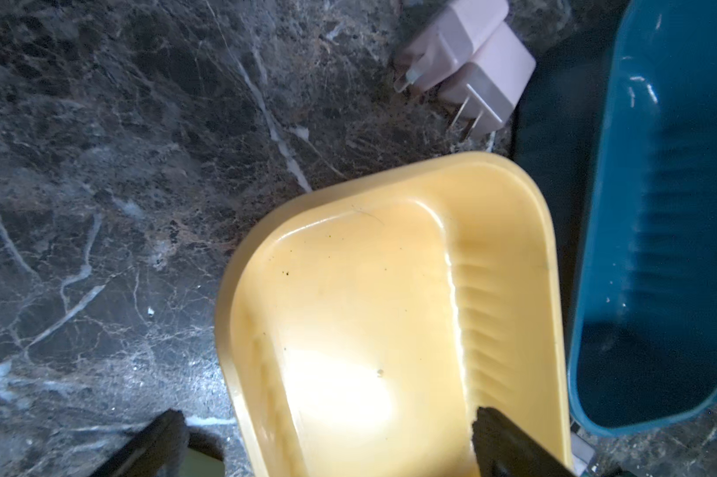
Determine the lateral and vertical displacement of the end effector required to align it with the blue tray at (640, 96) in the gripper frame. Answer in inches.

The alignment correction needed for the blue tray at (640, 96) in the gripper's own frame is 9.7 inches to the right and 3.5 inches up.

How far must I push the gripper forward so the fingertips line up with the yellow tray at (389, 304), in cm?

Roughly 9.9 centimeters ahead of the tips.

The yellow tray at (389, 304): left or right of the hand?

The yellow tray at (389, 304)? right.

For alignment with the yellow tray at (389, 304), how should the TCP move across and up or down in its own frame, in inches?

Move the gripper 1.6 inches to the right and 1.1 inches down.

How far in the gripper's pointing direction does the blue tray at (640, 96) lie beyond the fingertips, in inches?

7.7 inches or so.

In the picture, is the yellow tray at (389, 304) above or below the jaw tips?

In the picture, the yellow tray at (389, 304) is above the jaw tips.

